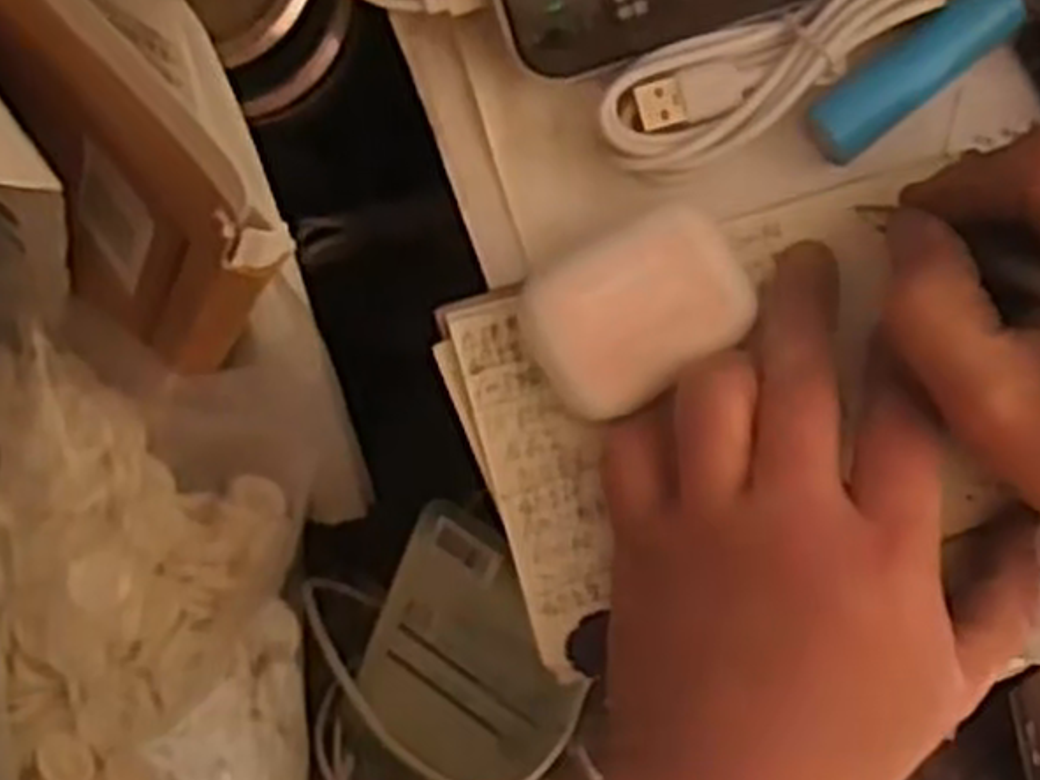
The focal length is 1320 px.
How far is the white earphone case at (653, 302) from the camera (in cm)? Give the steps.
Endpoints: (542, 374), (735, 251)
Real size ≈ 6.1 cm
Size in the image = sqrt((735 - 542)^2 + (374 - 251)^2) = 229 px
Depth = focal length * real size / size in the image = 1320 * 6.1 / 229 = 35.2 cm
